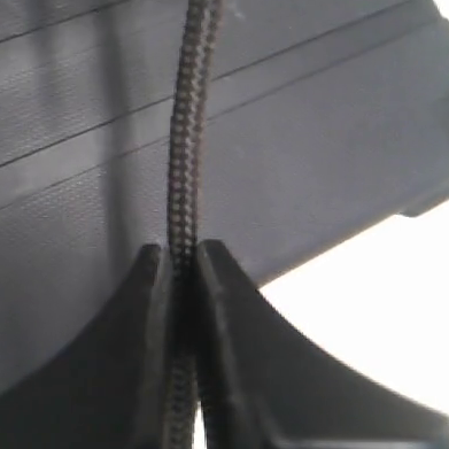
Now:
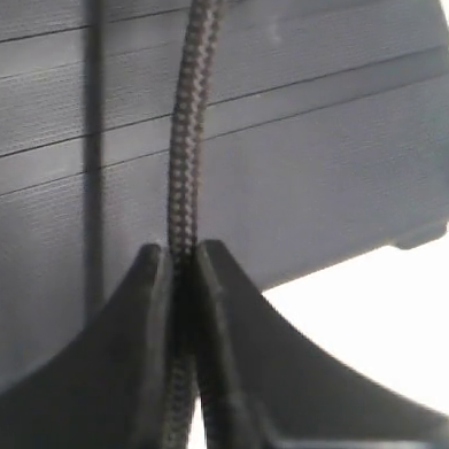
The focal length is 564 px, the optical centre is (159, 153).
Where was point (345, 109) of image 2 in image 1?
[325, 77]
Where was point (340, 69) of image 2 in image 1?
[313, 35]
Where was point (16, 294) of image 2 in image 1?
out of view
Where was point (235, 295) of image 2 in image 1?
on the gripper
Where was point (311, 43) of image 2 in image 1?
[278, 12]
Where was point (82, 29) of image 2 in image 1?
[26, 35]
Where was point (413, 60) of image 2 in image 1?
[392, 14]
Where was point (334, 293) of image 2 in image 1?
[350, 275]
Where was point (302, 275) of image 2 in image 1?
[304, 262]
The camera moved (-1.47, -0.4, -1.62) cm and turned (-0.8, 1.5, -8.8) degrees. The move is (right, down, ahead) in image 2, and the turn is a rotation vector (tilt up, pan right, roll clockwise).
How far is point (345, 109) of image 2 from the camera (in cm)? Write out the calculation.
Match in image 1: (325, 77)
Lens distortion: small
With the camera's turn undone = (325, 77) rotated by (0.8, -1.5, 8.8) degrees = (320, 95)
Parallax in x = 320 - 345 = -25 px
Pixels from centre = 320 - 159 = 161 px
Depth = (focal length * move right - pixels from centre * move ahead) / parallax = (564 * (-1.47) - 161 * (-1.62)) / (-25) = (-829.08 - (-260.82)) / (-25) = -568.26 / (-25) = 22.7 cm
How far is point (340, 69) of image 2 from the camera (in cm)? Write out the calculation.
Match in image 1: (313, 35)
Lens distortion: small
With the camera's turn undone = (313, 35) rotated by (0.8, -1.5, 8.8) degrees = (314, 51)
Parallax in x = 314 - 340 = -26 px
Pixels from centre = 314 - 159 = 155 px
Depth = (focal length * move right - pixels from centre * move ahead) / parallax = (564 * (-1.47) - 155 * (-1.62)) / (-26) = (-829.08 - (-251.1)) / (-26) = -577.98 / (-26) = 22.2 cm
